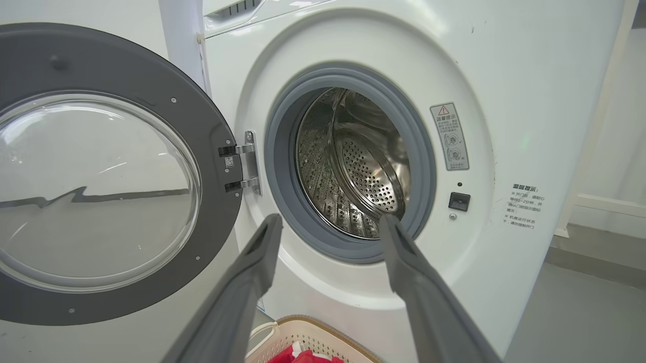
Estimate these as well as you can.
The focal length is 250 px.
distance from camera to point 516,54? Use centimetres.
Approximately 23.0 centimeters
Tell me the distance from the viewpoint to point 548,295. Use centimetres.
Approximately 78.4 centimeters
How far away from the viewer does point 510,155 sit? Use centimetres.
Approximately 25.7 centimeters
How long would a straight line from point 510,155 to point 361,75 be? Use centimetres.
Approximately 21.1 centimeters
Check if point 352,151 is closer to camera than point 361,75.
Nope
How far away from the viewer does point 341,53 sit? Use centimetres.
Approximately 35.4 centimeters
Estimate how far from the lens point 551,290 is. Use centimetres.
Approximately 80.0 centimeters
